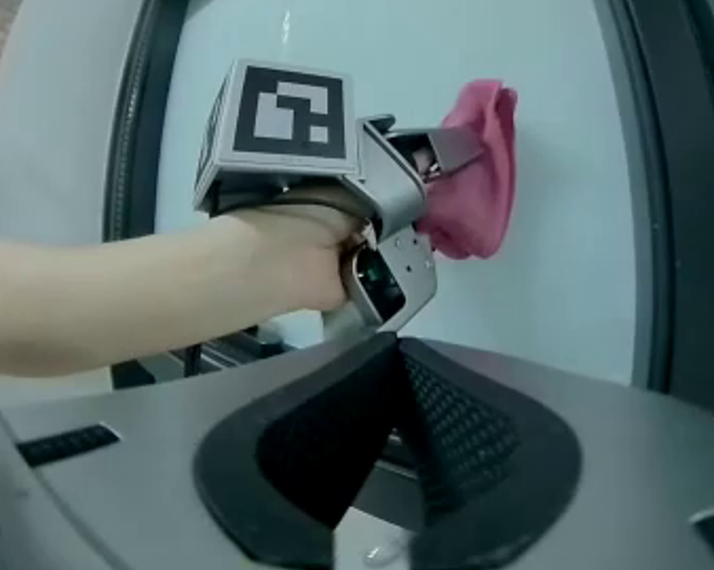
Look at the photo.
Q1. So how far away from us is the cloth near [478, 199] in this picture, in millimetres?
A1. 220 mm, roughly.

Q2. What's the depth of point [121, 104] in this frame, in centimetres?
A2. I'd estimate 55.0 cm.

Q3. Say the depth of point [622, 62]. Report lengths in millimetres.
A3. Depth: 138 mm.

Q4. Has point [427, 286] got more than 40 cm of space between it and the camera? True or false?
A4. false

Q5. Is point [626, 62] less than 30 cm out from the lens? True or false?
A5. true

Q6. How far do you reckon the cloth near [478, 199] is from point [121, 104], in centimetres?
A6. Roughly 76.4 cm in a straight line.

